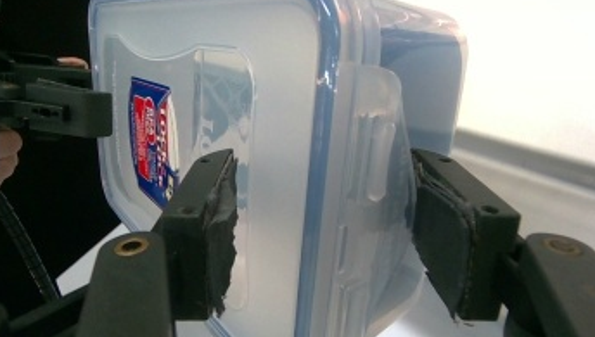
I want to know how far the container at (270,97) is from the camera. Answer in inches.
3.5in
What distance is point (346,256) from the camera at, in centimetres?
8.4cm
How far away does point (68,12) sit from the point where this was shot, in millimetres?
965mm
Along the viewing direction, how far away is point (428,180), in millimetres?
88mm
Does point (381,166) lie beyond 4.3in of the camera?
no
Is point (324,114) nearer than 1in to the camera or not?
no
